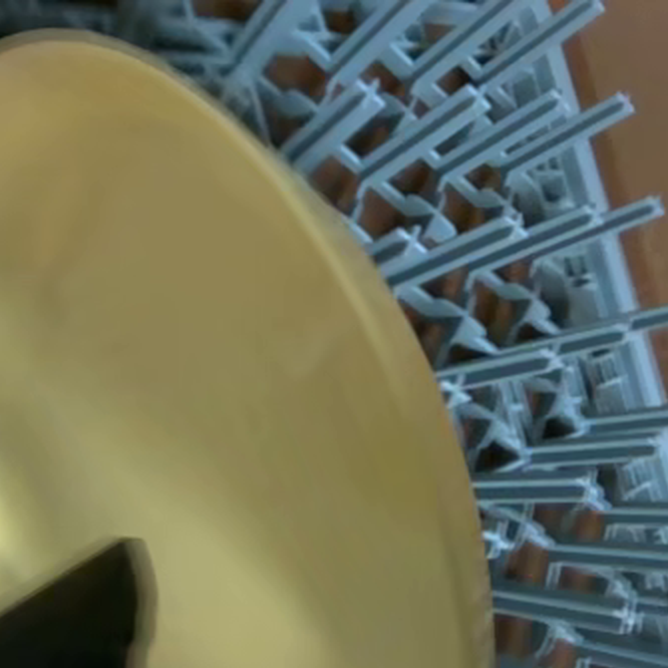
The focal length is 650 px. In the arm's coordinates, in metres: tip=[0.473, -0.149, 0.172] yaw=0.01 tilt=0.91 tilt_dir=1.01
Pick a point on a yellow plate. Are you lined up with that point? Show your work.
Yellow plate: pixel (158, 375)
Where the gripper would land if lowered straight down: (397, 593)
Gap right in the picture ≈ -0.025 m
Gap up in the picture ≈ 0.040 m
Picture right, in the arm's axes = (cos(yaw), sin(yaw)) = (cos(0.01), sin(0.01)) = (1.000, 0.010)
Picture up, in the arm's axes = (-sin(yaw), cos(yaw)) = (-0.010, 1.000)
Move = gap right × picture right + gap up × picture up = -0.025 × (1.000, 0.010) + 0.040 × (-0.010, 1.000) = (-0.025, 0.040) m
Target = tip + move = (0.473, -0.149) + (-0.025, 0.040) = (0.448, -0.109) m
Length of the move = √((-0.025)² + 0.040²) = 0.047 m
Lined up (within 0.02 m)? 0.047 ≥ 0.02, so no
